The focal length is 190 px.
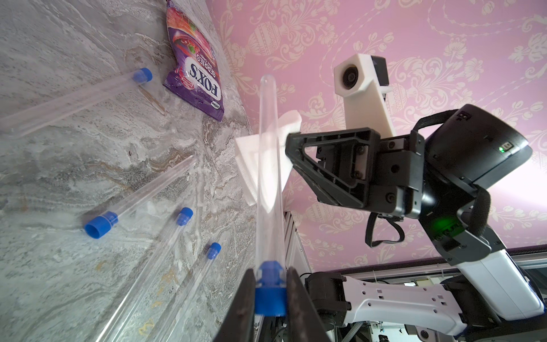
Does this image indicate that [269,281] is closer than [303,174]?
Yes

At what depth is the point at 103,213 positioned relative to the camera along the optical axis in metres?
0.171

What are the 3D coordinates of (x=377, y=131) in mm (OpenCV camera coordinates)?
(104, -34, 188)

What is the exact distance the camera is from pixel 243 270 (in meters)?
0.354

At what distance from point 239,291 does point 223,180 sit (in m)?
0.306

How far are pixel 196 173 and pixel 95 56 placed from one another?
0.173 m

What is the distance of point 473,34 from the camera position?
18.37 inches

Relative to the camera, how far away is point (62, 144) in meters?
0.163

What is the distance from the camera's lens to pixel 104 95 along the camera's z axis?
20.0cm

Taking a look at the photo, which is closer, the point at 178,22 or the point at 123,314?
the point at 123,314

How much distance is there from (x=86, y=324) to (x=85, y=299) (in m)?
0.017

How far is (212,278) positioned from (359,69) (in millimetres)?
309

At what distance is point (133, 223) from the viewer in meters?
0.201

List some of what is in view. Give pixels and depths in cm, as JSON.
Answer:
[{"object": "white wipe", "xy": [247, 156], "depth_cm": 13.6}, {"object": "tube", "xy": [268, 165], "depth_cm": 12.2}]

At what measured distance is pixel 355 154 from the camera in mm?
171

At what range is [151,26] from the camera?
295mm

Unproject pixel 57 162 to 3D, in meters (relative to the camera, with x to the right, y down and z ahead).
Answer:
(-0.176, -0.004, 0.158)

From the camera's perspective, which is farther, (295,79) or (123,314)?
(295,79)
